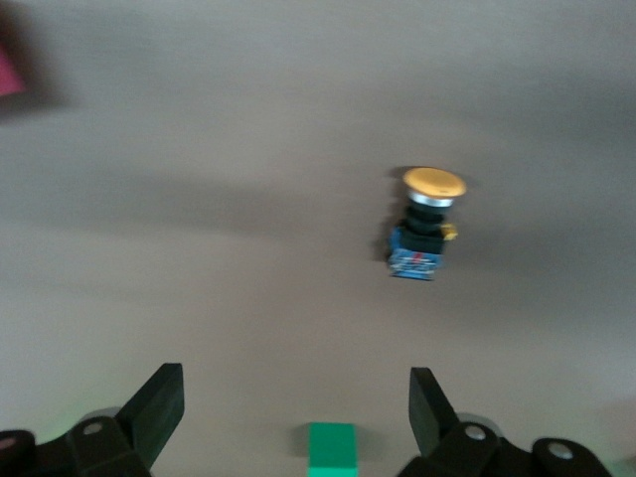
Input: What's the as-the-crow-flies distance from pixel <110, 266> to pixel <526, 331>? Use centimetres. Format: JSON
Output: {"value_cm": 37.1}
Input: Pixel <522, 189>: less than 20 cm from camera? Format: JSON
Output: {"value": false}
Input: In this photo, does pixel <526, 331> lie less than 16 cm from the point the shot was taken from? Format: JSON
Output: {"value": false}
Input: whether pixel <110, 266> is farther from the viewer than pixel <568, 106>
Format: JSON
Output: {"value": true}
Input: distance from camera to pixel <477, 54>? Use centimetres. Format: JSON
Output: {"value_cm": 24.0}
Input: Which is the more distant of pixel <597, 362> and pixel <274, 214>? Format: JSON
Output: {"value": "pixel <597, 362>"}
